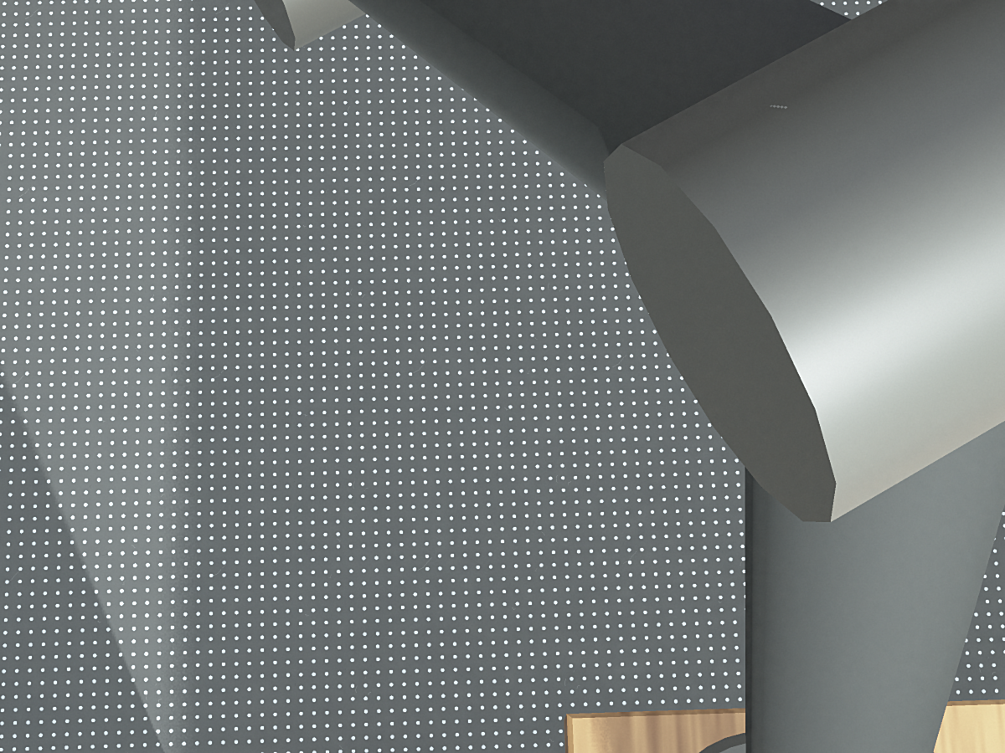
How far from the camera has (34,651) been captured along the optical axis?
160.5 cm

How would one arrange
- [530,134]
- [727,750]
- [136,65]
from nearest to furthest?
1. [530,134]
2. [727,750]
3. [136,65]

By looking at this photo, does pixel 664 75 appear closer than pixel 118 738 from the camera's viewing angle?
Yes

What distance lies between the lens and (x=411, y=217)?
5.616ft

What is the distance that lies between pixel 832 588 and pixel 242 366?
53.55 inches

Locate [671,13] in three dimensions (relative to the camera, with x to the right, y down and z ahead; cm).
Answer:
(2.7, -5.8, 31.0)

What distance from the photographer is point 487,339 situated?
1682 mm

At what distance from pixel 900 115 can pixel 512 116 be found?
0.407ft

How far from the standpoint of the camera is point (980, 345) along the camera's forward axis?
0.825 ft

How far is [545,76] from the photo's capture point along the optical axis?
1.102 feet

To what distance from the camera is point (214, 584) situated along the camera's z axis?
1.62 metres

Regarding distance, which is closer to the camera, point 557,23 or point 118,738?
point 557,23

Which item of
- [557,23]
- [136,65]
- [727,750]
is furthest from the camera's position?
[136,65]

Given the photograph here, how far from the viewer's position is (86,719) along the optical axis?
1.59 meters

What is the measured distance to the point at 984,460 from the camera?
30.0cm

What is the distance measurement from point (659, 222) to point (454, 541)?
137.6cm

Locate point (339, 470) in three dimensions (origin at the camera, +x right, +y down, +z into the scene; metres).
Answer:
(-0.139, 0.080, 1.649)

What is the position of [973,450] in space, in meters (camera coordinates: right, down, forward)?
(0.072, 0.011, 0.295)

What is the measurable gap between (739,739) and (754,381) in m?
0.45

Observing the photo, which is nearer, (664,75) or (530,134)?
(664,75)

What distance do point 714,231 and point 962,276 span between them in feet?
0.11

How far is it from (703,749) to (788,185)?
0.48m

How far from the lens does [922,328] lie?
0.811 feet
